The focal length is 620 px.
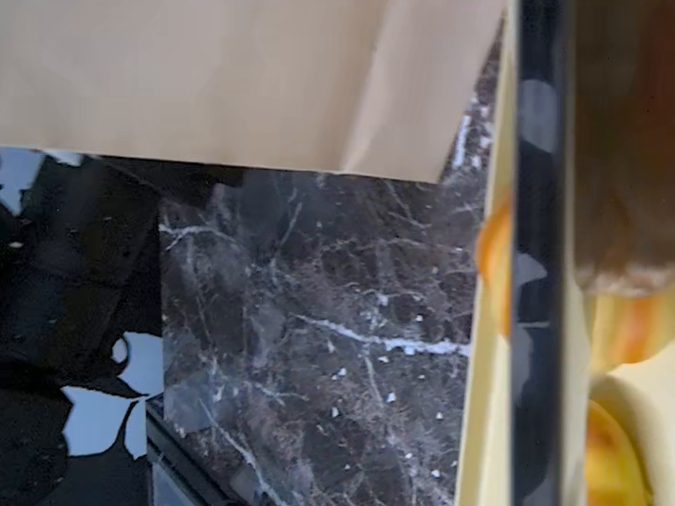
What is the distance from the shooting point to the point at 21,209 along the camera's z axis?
1.332 ft

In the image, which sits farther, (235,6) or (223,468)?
(223,468)

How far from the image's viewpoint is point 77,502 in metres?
0.773

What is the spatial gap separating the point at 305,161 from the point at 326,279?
0.153 m

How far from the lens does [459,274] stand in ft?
1.094

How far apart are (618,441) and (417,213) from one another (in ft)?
0.584

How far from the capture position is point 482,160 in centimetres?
31.7

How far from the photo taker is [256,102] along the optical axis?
0.280 metres

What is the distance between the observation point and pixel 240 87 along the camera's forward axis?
0.897ft

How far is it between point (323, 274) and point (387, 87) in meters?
0.175

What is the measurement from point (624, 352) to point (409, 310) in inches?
6.88

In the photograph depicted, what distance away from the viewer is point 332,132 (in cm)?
30.3

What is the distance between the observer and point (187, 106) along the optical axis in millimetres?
270

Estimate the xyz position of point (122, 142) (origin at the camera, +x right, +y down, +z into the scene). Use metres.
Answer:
(-0.070, -0.034, 0.267)

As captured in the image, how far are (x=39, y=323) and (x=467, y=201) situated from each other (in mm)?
234

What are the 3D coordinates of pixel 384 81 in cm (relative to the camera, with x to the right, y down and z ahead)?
(2.5, -7.1, 29.9)

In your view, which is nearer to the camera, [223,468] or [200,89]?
[200,89]

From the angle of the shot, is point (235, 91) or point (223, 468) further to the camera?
point (223, 468)

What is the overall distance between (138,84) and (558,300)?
0.734ft

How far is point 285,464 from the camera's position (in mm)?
517

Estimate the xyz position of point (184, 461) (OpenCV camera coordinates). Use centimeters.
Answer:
(-14.7, 20.5, 70.5)
